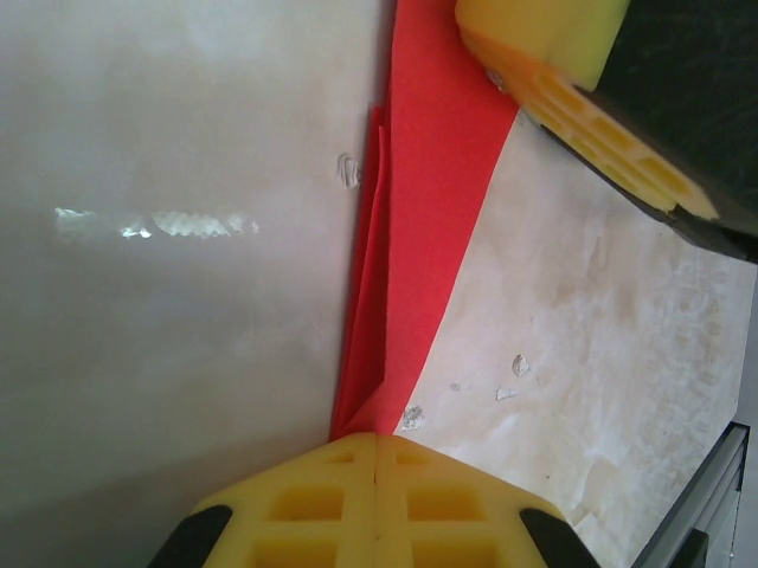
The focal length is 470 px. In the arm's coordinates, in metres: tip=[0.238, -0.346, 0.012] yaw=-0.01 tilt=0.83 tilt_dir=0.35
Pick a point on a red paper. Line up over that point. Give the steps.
Red paper: pixel (451, 118)
Where the gripper would land: (362, 451)
Error right in the picture ≈ 0.021 m
Error up in the picture ≈ 0.067 m
Picture right, in the arm's axes = (cos(yaw), sin(yaw)) = (cos(-0.01), sin(-0.01)) = (1.000, -0.010)
Picture up, in the arm's axes = (-sin(yaw), cos(yaw)) = (0.010, 1.000)
Move = error right × picture right + error up × picture up = 0.021 × (1.000, -0.010) + 0.067 × (0.010, 1.000) = (0.022, 0.067) m
New position = tip + move = (0.238, -0.346) + (0.022, 0.067) = (0.260, -0.279) m
Distance to move = √(0.022² + 0.067²) = 0.071 m
Lined up before moving (within 0.02 m)? 0.071 ≥ 0.02, so no
